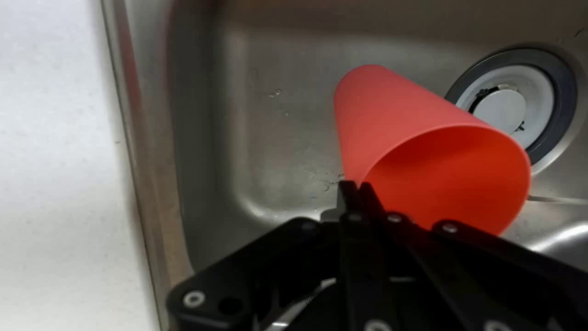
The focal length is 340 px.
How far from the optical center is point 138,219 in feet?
0.856

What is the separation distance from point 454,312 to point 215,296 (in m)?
0.057

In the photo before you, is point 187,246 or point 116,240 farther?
point 187,246

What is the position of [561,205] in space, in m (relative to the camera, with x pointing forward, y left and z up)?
(0.523, -0.410, -0.060)

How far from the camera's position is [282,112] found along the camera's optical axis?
0.422 meters

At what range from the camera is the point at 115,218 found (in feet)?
0.835

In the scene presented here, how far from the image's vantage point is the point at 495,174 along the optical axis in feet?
0.629

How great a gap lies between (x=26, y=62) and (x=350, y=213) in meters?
0.212

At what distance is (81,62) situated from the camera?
0.203m

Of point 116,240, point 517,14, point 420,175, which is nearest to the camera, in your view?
point 420,175

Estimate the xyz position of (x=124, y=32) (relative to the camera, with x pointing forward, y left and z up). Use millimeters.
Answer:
(207, 105, 83)

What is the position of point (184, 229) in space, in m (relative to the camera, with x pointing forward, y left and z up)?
(0.298, 0.099, -0.055)

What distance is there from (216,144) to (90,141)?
0.614 ft

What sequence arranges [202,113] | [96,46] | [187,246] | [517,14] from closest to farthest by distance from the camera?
[96,46] < [187,246] < [202,113] < [517,14]

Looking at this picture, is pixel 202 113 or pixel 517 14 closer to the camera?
pixel 202 113

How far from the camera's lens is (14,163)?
23.1cm

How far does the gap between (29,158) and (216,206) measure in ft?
0.692

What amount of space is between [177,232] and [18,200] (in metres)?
0.114

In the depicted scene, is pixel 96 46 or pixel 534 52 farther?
pixel 534 52

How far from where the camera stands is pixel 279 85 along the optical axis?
15.95 inches

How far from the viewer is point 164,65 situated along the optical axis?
9.00 inches

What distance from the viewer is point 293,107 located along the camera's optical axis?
0.421 meters

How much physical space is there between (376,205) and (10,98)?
231 mm
